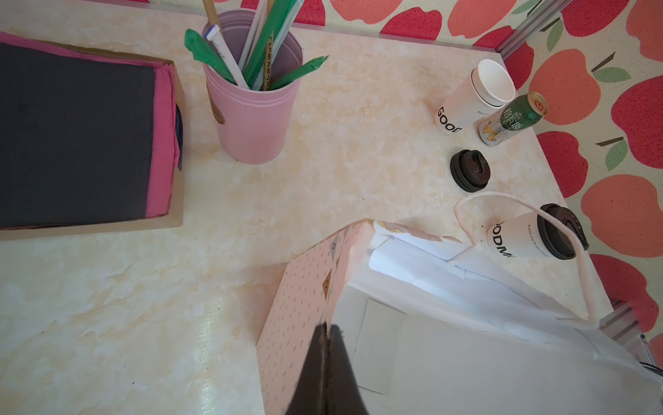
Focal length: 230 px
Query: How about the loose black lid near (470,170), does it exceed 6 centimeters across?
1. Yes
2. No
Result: 1
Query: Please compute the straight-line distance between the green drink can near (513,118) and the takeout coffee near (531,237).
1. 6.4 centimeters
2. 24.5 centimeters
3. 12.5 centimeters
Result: 2
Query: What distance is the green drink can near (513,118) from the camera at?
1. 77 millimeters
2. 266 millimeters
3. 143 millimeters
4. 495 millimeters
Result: 4
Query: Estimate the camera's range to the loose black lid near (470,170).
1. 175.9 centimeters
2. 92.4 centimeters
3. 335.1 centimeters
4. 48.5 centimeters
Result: 4
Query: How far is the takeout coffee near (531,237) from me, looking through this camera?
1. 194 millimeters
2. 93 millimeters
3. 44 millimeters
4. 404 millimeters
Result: 4
